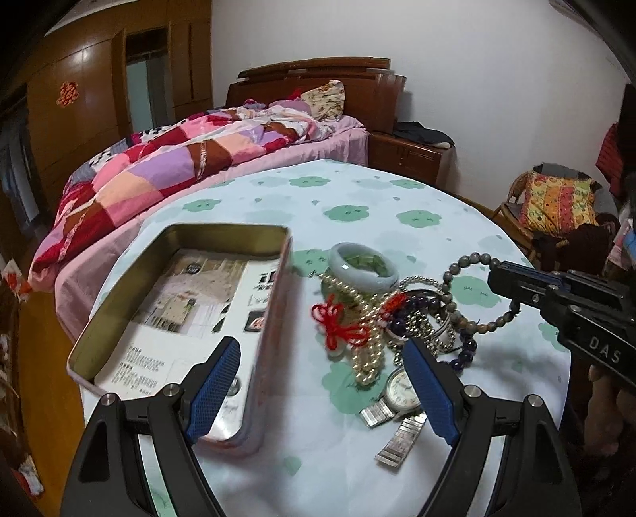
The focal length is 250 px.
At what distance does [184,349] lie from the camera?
0.17 m

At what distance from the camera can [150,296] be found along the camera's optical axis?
0.689 ft

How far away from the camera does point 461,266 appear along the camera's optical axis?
0.16 m

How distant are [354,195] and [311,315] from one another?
0.817 ft

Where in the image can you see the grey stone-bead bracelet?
(448, 276)

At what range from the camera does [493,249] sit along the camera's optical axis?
0.912 ft

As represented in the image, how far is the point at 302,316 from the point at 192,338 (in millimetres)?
99

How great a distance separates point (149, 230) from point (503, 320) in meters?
0.44

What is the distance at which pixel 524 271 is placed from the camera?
0.389ft

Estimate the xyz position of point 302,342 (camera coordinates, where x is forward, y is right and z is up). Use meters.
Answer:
(0.192, -0.015, -0.055)

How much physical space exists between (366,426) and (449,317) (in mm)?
110

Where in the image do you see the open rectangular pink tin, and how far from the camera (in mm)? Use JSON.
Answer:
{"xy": [274, 302], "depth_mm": 174}

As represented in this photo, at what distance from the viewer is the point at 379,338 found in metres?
0.18

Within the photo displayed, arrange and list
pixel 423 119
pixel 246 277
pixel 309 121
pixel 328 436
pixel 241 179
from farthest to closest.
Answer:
pixel 423 119
pixel 309 121
pixel 241 179
pixel 246 277
pixel 328 436

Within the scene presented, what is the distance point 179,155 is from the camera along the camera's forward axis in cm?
75.8

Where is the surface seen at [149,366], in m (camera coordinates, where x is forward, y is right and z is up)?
(0.153, -0.140, -0.076)

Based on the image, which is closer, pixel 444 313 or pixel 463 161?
pixel 444 313

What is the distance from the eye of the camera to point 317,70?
155.7cm

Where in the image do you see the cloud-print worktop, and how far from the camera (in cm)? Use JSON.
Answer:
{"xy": [358, 206], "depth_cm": 35.5}

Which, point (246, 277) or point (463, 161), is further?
point (463, 161)
